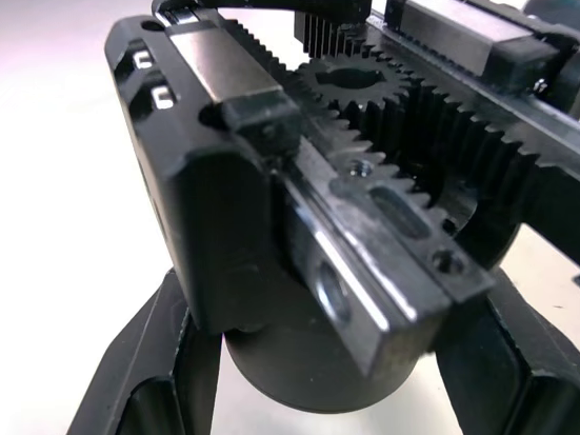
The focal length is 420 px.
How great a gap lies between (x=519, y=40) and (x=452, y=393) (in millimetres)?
61

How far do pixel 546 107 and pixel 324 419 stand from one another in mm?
79

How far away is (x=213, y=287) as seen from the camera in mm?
57

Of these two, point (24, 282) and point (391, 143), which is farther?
point (24, 282)

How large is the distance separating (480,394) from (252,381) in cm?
5.1

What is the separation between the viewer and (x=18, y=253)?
0.15 meters

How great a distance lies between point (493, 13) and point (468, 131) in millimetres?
25

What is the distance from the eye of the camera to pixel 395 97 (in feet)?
0.21

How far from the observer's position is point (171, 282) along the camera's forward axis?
0.07 meters

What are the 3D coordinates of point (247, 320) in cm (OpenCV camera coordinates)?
(-0.6, 1.6, 6.3)

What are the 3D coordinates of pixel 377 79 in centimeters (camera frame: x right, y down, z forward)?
(1.4, -2.2, 6.8)

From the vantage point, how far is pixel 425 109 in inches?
2.62

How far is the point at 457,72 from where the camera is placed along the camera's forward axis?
6.6 cm

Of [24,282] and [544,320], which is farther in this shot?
[24,282]

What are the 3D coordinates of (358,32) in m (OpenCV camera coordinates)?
(0.013, -0.035, 0.081)

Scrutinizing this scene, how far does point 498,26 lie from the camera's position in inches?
2.69

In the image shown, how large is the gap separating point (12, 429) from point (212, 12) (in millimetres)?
108

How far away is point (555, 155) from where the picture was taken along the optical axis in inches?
2.33

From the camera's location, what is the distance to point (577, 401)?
0.06 metres
